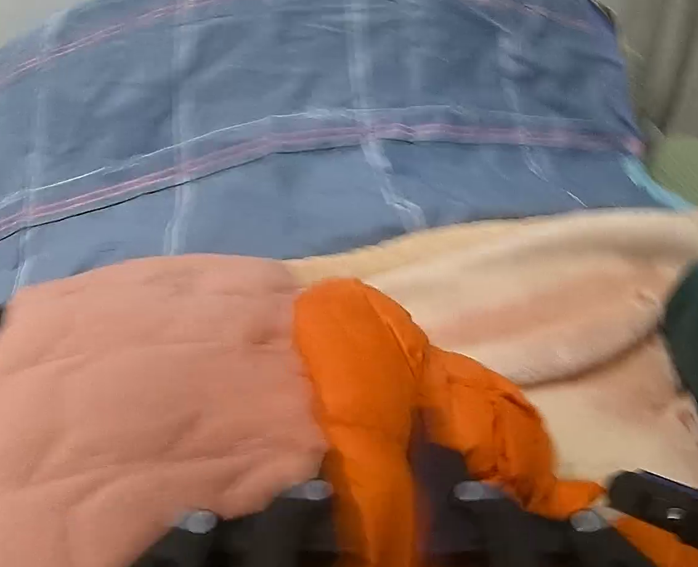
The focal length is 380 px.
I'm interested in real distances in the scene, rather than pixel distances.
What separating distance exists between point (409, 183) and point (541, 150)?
0.328 meters

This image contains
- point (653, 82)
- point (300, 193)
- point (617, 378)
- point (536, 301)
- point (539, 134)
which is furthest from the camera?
point (653, 82)

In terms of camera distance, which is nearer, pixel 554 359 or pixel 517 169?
pixel 554 359

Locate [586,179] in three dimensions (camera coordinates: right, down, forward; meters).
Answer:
(0.442, -0.211, 0.599)

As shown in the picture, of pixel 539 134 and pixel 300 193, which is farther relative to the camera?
pixel 539 134

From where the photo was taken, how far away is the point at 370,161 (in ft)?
1.833

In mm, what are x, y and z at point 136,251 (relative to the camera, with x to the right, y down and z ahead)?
(-289, -49, 456)

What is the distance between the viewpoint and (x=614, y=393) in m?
0.258

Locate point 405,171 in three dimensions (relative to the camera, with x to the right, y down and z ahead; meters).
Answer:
(0.083, -0.172, 0.556)

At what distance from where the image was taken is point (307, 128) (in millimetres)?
580

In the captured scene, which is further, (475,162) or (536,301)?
(475,162)

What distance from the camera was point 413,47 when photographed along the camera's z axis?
1.954 feet

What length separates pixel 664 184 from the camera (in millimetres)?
644

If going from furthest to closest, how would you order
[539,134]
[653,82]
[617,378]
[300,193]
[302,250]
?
[653,82], [539,134], [300,193], [302,250], [617,378]

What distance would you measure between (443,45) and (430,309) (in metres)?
0.552

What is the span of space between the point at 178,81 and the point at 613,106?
89.1cm

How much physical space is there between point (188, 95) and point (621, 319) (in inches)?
27.90

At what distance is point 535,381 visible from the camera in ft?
0.941

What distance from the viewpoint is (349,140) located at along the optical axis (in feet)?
1.913

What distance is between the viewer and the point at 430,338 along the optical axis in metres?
0.319

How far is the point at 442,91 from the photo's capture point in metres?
0.614

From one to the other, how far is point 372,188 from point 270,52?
13.12 inches

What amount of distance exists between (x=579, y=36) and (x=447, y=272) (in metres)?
0.744
